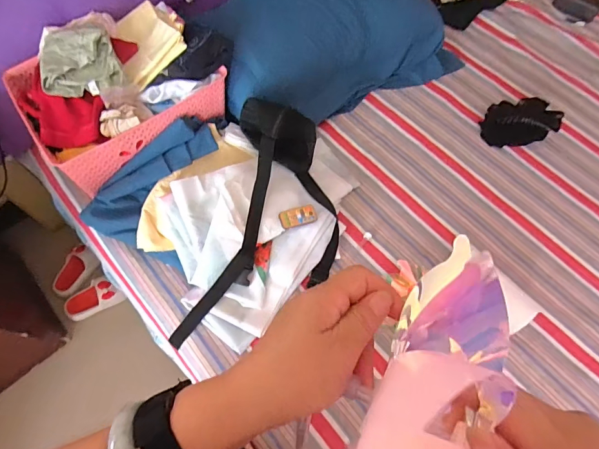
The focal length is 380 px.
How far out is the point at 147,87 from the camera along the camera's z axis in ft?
2.526

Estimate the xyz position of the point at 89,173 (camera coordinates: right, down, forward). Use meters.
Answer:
(-0.434, -0.105, 0.755)

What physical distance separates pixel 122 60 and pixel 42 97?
180mm

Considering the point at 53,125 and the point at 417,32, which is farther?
the point at 417,32

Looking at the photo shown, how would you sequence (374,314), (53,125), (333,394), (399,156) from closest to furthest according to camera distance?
(333,394) → (374,314) → (53,125) → (399,156)

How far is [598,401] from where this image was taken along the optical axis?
780 mm

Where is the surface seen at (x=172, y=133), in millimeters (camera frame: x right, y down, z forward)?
(-273, -194, 797)

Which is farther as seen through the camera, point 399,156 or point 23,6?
point 399,156

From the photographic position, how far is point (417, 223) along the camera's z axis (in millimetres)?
917

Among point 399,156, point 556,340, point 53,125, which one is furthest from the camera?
point 399,156

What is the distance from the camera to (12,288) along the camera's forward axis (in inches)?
46.11

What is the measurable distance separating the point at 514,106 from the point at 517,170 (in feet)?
0.524

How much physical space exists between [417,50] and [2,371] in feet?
4.595

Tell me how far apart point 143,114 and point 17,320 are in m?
0.875

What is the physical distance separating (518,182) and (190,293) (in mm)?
833

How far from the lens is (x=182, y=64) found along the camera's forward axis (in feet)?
2.516

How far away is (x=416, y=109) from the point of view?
3.534 ft

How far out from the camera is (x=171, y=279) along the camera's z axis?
818 millimetres

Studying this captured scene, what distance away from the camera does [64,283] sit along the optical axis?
4.073 ft

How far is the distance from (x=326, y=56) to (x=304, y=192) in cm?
37.2

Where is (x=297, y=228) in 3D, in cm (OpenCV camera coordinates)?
(-0.6, 0.9, 84.7)

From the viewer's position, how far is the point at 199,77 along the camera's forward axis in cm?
79.8

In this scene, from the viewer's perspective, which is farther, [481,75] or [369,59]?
[481,75]
